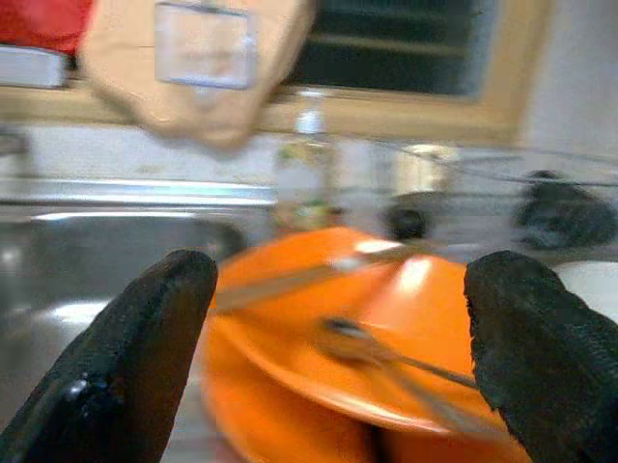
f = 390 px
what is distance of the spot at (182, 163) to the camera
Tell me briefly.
It's about 23.7 inches away.

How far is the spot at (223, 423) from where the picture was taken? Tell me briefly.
Close to 7.7 inches.

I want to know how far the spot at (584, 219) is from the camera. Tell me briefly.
17.7 inches from the camera.

